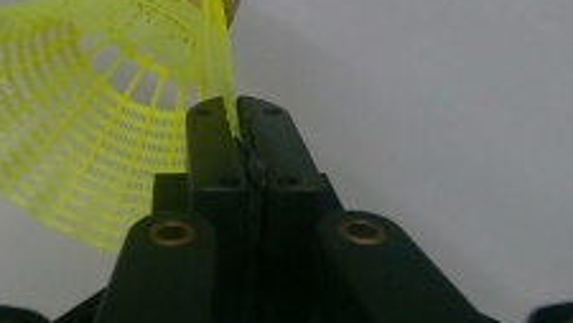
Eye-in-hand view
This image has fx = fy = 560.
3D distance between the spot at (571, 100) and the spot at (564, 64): 1.4 centimeters
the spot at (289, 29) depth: 20.4 centimeters
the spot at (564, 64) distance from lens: 21.6 centimeters
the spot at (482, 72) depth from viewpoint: 21.0 centimeters
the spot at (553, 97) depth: 21.1 centimeters
